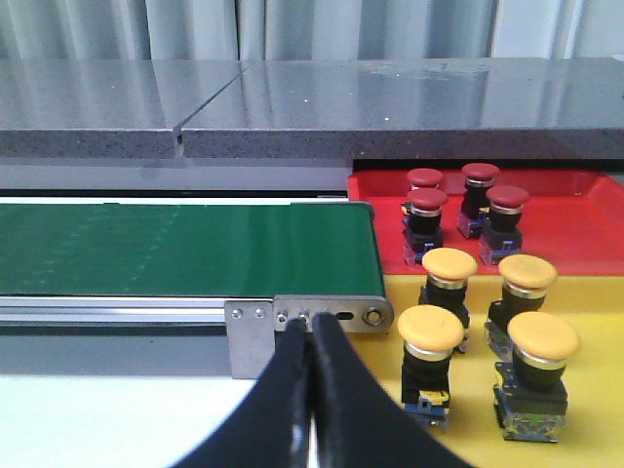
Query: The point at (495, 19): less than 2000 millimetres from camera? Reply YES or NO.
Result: YES
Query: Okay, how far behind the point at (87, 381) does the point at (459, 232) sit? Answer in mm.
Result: 185 millimetres
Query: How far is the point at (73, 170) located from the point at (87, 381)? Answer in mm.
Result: 379 millimetres
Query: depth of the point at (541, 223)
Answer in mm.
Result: 556 millimetres
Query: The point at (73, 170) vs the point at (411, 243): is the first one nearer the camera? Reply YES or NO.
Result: NO
